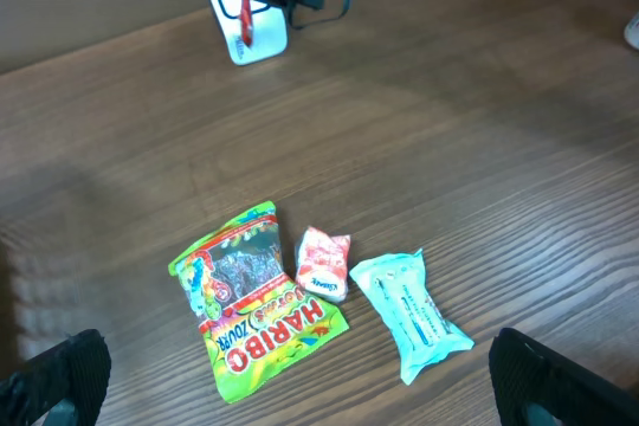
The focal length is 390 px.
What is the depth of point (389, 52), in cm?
57.9
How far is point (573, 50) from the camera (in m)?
0.573
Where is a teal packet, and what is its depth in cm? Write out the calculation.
Position in the image: (388, 276)
Edges: (378, 257), (438, 361)
Size in pixels = √((438 − 378)² + (361 − 257)²) = 120 px
Real size ≈ 11.6 cm
Distance from the camera = focal length × real size ÷ size in pixels = 390 × 11.6 ÷ 120 = 37.7 cm
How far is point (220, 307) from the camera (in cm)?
38.6
